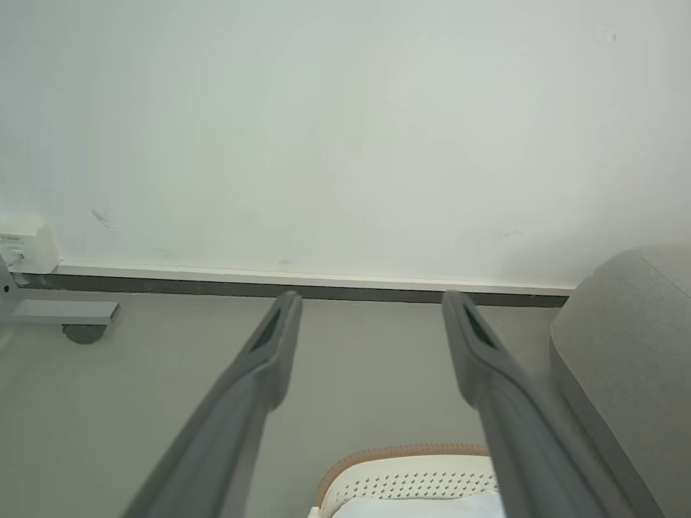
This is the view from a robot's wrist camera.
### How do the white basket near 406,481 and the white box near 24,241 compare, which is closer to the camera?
the white basket

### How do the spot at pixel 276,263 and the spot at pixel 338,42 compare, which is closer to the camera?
the spot at pixel 338,42

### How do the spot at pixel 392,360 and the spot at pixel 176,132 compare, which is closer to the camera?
the spot at pixel 176,132

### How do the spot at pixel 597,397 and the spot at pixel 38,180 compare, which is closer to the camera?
the spot at pixel 597,397

